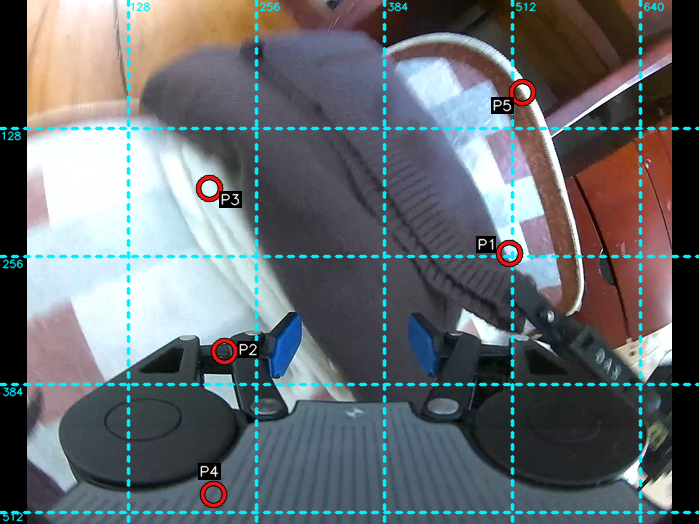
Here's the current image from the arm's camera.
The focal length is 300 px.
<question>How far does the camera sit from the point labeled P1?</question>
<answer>0.408 metres.</answer>
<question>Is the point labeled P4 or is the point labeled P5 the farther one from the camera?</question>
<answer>The point labeled P5.</answer>
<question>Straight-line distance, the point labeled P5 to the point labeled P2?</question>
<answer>0.369 metres.</answer>
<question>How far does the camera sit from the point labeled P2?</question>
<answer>0.091 metres.</answer>
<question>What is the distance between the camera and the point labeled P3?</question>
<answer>0.198 metres.</answer>
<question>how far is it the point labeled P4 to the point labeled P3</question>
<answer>0.201 metres.</answer>
